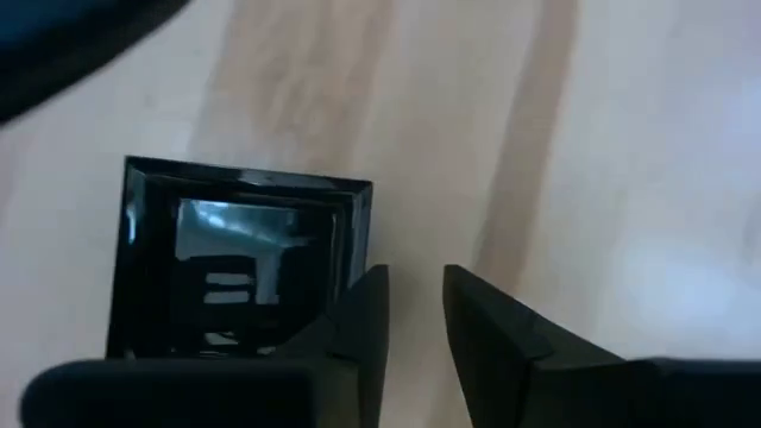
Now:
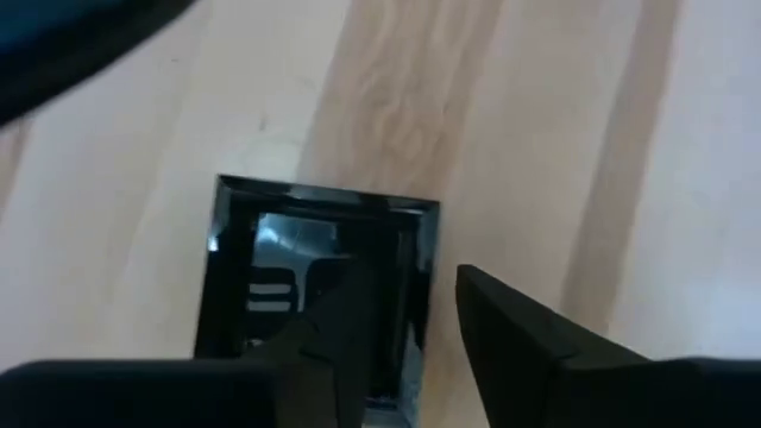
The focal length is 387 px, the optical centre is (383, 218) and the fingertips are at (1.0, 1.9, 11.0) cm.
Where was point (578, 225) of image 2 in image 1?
[486, 202]
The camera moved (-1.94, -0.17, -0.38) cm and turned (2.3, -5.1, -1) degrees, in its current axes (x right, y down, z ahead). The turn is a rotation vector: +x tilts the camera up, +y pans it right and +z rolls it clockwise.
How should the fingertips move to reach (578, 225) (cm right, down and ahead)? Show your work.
In image 1: (486, 202)
Lens distortion: small
With the camera's turn undone = (486, 202) rotated by (-2.3, 5.1, 1) degrees = (524, 219)
Disparity in x = 524 - 578 = -54 px
Pixels from centre = 524 - 383 = 141 px
Depth = (focal length * move right - pixels from centre * move ahead) / disparity = (387 * (-1.94) - 141 * (-0.38)) / (-54) = (-750.78 - (-53.58)) / (-54) = -697.2 / (-54) = 12.9 cm
Right of the camera = (x - centre x) * depth / focal length = (578 - 383) * 12.9 / 387 = 6.5 cm
Down from the camera = (y - centre y) * depth / focal length = (225 - 218) * 12.9 / 387 = 0.2 cm
From the fingertips = (right, down, depth) - fingertips = (6.5, 0.2, 12.9) - (1.0, 1.9, 11.0) = (5.5, -1.7, 1.9) cm
Between the fingers? no
